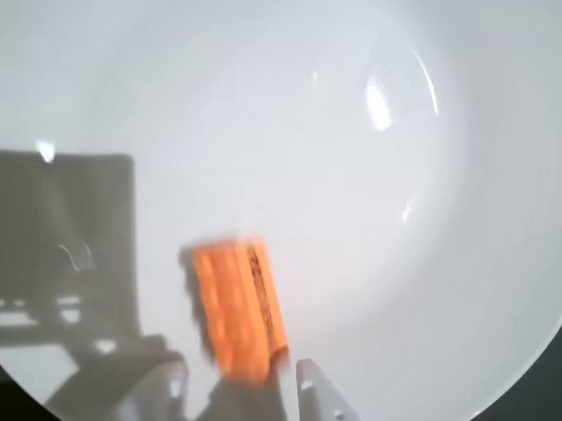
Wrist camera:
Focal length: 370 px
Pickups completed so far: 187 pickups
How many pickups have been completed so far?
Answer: 187 pickups
Depth reading at the white plate seen at (417, 176) in centimetres?
Answer: 12.5 centimetres
Can you tell how far point (519, 194) is from the camera in centimetres?
Answer: 11.4 centimetres
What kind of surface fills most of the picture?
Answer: It is the glossy white inside of a round dish, like a plate or shallow bowl.
From where this photo was taken, how far away is the orange lego block seen at (239, 305) in centimetres?
Answer: 10.5 centimetres
Estimate how far from the lens point (126, 63) is. [centimetres]
Answer: 13.0 centimetres
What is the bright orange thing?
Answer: It is a small rectangular block.
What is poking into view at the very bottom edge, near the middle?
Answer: Those look like the tips of the gripper's fingers.
